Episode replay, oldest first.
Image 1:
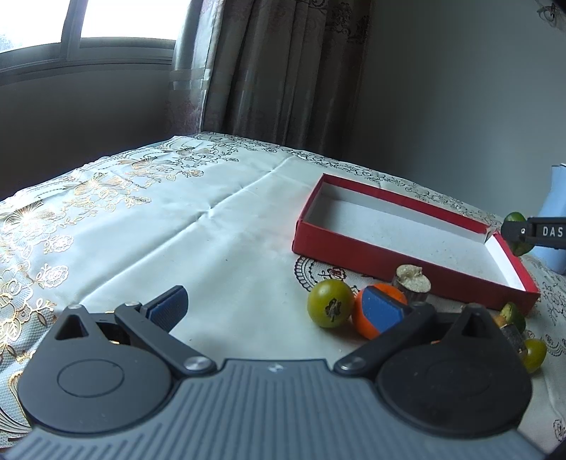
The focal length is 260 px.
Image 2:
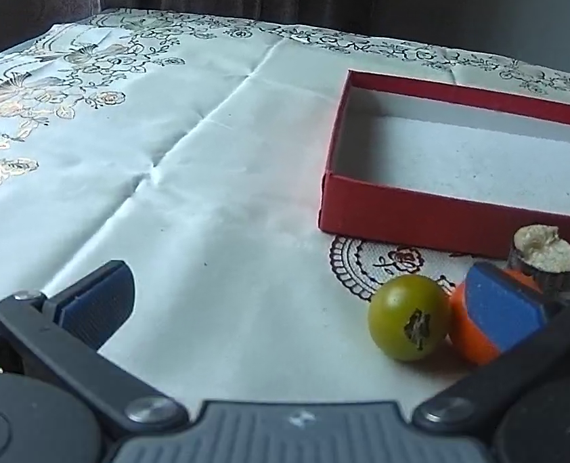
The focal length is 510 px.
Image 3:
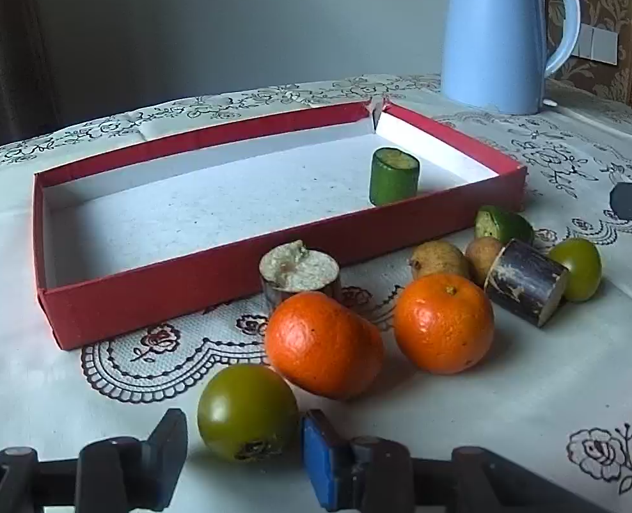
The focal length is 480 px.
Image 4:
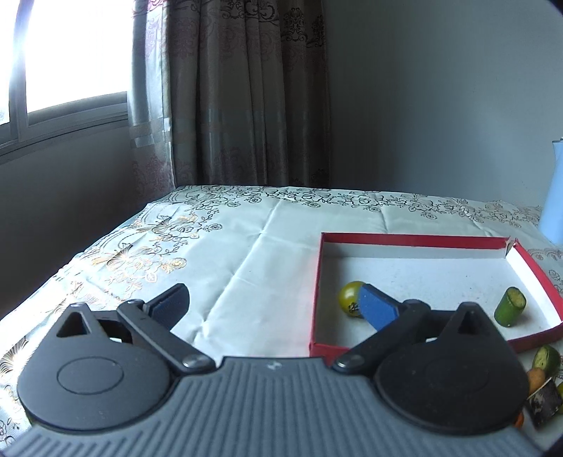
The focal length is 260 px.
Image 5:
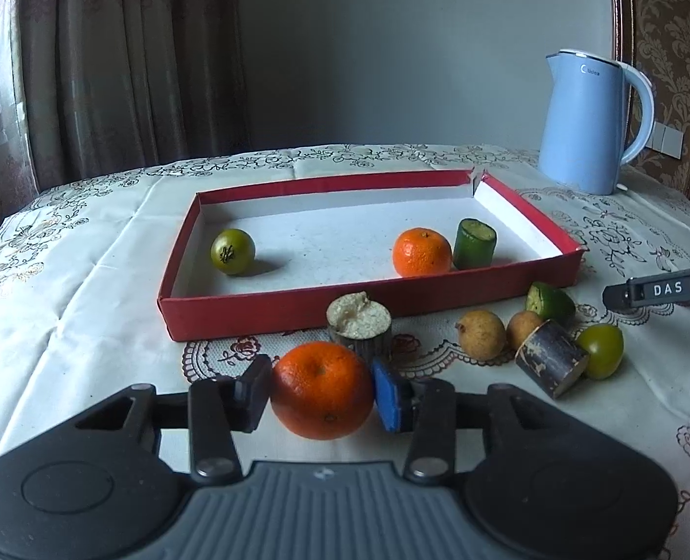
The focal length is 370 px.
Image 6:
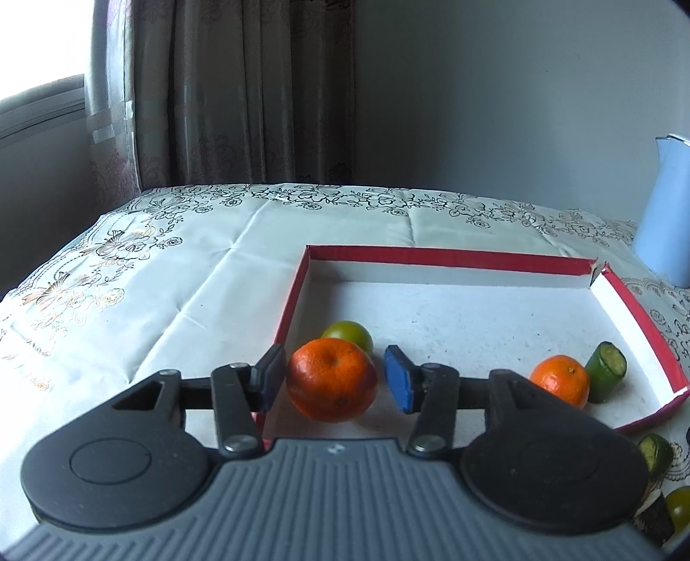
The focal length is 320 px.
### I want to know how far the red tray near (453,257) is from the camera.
27.7 centimeters

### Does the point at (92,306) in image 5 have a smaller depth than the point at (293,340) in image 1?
No

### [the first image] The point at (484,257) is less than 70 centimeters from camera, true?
Yes

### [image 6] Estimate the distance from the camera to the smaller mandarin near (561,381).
14.7 centimeters

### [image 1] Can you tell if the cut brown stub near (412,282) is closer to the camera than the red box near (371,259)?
Yes

